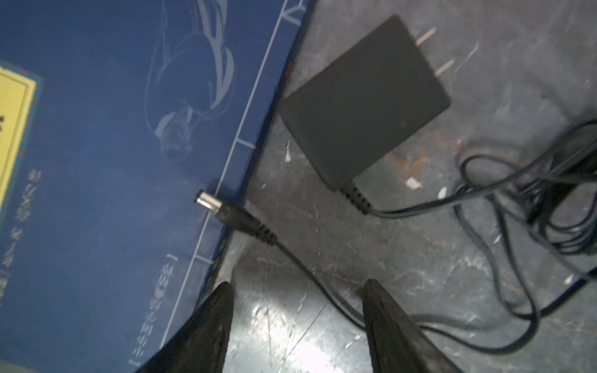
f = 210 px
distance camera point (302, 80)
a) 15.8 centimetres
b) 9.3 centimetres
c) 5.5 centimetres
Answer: b)
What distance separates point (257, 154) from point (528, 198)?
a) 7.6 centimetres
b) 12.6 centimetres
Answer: b)
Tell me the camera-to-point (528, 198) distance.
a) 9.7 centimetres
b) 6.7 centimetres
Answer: a)
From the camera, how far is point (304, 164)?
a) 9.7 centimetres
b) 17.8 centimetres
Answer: a)
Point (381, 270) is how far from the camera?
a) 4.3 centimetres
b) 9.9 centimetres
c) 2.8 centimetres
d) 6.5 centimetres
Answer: b)
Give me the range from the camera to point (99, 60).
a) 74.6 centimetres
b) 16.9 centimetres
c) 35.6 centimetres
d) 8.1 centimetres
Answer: d)
